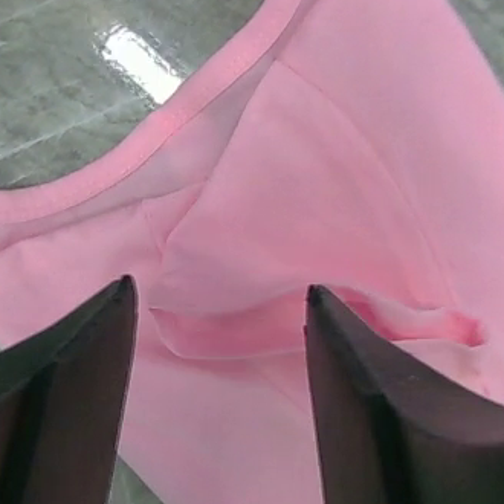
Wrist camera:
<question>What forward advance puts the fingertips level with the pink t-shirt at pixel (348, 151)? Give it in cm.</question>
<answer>12.1 cm</answer>
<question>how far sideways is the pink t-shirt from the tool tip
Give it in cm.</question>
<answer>right 5.3 cm</answer>
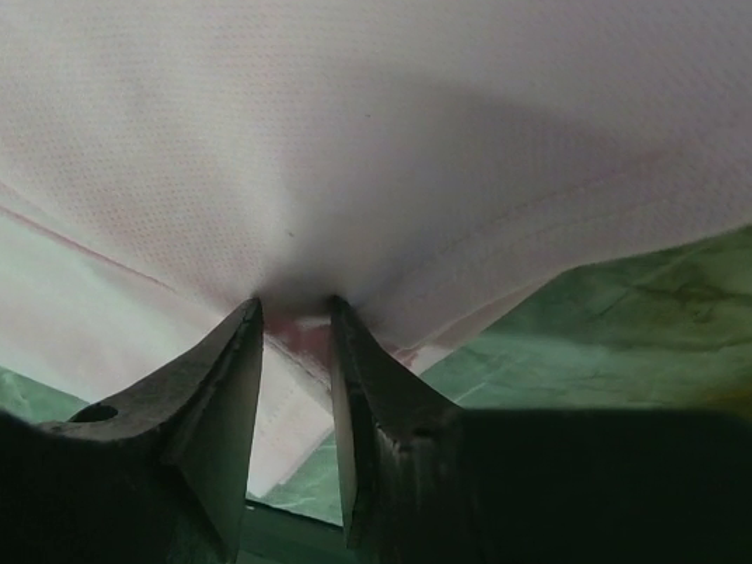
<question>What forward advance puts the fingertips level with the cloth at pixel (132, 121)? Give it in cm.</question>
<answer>2.3 cm</answer>
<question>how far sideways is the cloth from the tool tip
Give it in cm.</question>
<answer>left 3.8 cm</answer>
